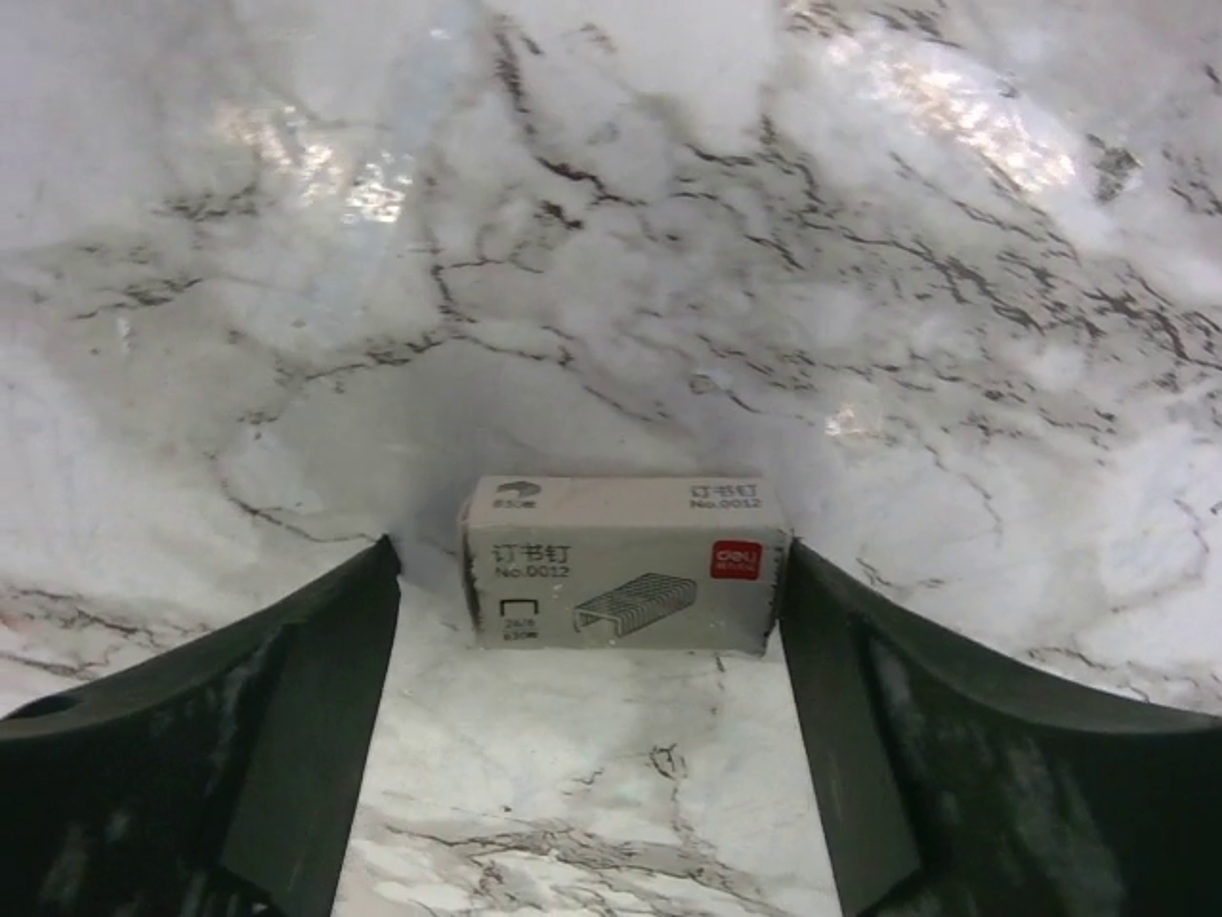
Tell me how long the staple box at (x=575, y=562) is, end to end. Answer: Based on the photo, the length of the staple box at (x=575, y=562) is estimated at 5.5 centimeters.
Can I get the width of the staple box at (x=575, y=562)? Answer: The staple box at (x=575, y=562) has a width of 3.2 centimeters.
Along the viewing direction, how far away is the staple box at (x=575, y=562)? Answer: The distance between the lens and the staple box at (x=575, y=562) is 13.1 centimeters.
